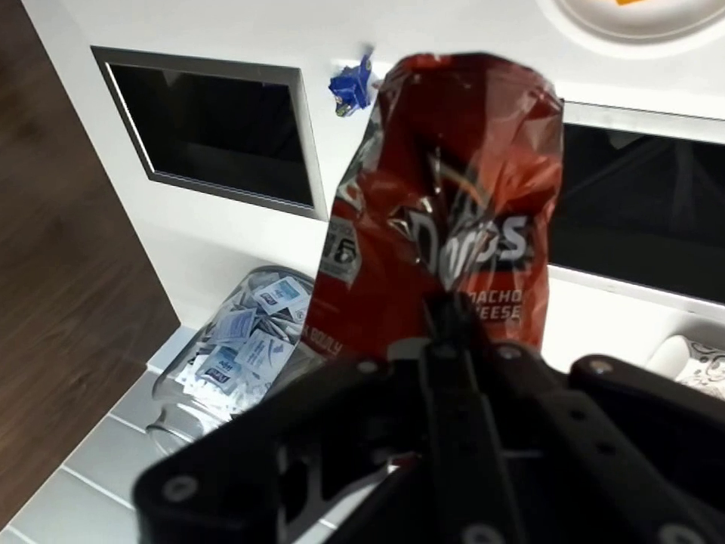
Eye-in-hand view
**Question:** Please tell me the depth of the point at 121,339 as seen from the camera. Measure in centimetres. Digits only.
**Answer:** 93.7

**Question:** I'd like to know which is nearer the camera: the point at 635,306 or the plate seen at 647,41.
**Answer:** plate seen at 647,41

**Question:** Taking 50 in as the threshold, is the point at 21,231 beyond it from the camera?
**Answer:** no

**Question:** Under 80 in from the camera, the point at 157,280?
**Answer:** yes

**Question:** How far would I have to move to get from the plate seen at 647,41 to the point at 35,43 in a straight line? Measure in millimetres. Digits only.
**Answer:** 672

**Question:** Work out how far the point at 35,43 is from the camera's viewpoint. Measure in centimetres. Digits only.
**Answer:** 66.7

